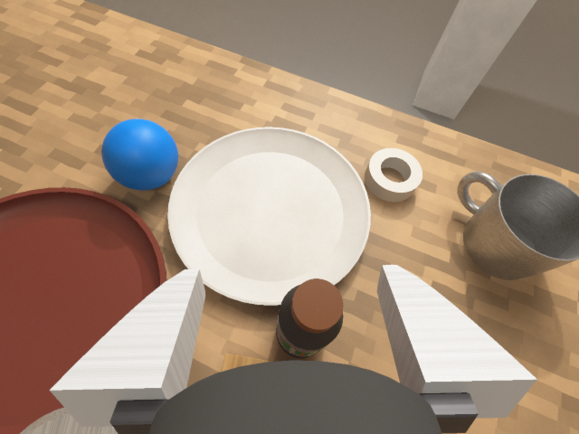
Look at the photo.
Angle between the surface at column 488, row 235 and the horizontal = 87 degrees
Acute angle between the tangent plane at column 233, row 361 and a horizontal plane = 0 degrees
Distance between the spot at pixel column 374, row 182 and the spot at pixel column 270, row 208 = 109 mm
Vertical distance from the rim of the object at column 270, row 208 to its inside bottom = 13 mm
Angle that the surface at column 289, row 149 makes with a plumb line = 63 degrees
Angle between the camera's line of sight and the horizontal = 62 degrees
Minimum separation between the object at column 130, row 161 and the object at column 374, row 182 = 192 mm
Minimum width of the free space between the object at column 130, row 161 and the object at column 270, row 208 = 5 mm
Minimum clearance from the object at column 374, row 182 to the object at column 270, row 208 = 11 mm
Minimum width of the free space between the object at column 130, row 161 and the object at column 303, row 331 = 162 mm
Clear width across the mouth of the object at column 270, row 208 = 189 mm
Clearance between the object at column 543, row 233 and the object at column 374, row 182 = 34 mm
